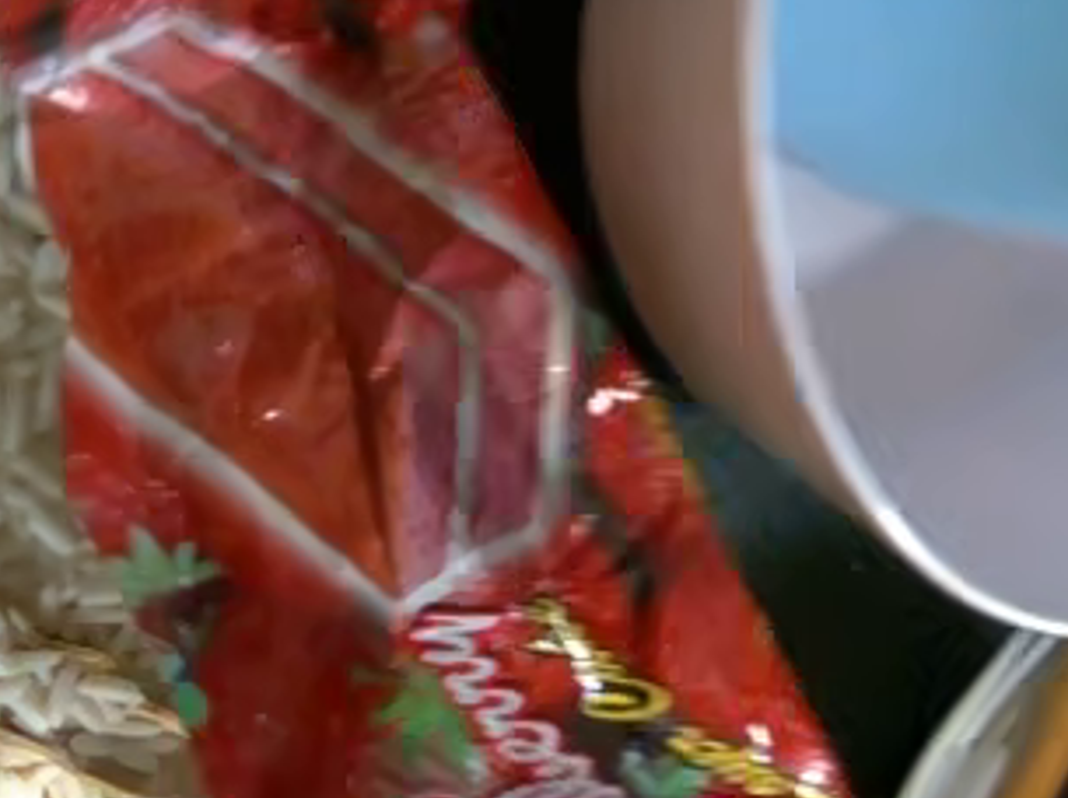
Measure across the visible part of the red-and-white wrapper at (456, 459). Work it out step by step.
Physical span ≈ 5.2 cm
Endpoints: (135, 607), (641, 375)
Span in the image = √((641 − 135)² + (607 − 375)²) = 557 px
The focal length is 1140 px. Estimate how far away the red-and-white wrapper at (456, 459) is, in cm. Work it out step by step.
Distance from the camera = focal length × physical span ÷ span in the image = 1140 × 5.2 ÷ 557 = 10.6 cm
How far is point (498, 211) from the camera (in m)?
0.103
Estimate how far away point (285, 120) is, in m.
0.100
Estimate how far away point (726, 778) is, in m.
0.114
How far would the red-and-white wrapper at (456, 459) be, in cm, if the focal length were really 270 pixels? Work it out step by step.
Distance from the camera = focal length × physical span ÷ span in the image = 270 × 5.2 ÷ 557 = 2.5 cm
